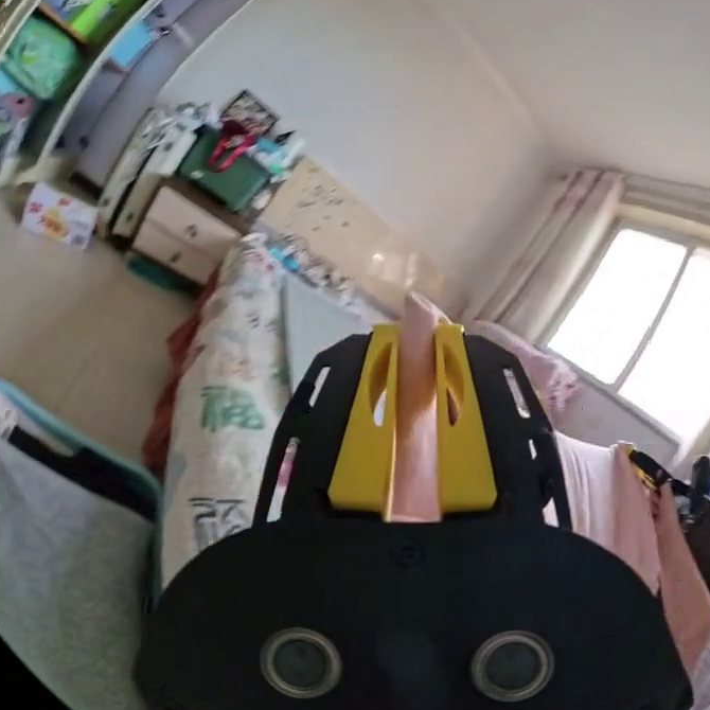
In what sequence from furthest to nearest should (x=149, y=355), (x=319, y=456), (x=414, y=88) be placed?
(x=414, y=88)
(x=149, y=355)
(x=319, y=456)

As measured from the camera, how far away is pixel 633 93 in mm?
973

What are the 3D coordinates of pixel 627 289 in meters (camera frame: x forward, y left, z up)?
(1.900, -2.450, 0.536)

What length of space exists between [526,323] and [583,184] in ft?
5.806

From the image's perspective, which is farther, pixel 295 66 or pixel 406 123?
pixel 406 123

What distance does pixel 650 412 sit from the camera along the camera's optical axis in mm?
1485

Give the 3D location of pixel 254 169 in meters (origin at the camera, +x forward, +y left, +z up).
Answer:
(1.618, 0.683, 1.131)

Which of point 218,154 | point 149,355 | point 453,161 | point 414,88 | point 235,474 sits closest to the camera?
point 235,474

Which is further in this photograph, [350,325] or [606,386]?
[606,386]

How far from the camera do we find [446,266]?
2.878 metres

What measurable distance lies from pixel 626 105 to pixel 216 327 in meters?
3.112

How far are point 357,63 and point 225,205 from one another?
61.13 inches

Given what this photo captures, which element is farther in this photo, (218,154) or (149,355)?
(218,154)

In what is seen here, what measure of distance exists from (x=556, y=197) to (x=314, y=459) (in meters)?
3.681

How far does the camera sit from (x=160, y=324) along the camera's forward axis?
131.8cm

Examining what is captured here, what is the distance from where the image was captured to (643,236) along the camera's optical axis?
183.3 centimetres

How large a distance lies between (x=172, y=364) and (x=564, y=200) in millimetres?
3623

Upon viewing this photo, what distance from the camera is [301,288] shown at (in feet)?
4.621

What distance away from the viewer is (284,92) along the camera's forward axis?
166.1 centimetres

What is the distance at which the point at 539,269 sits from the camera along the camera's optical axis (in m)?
2.406

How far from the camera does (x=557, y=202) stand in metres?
2.430

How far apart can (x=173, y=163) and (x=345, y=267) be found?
1.529 metres

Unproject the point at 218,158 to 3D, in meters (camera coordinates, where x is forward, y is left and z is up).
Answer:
(1.484, 0.886, 1.135)
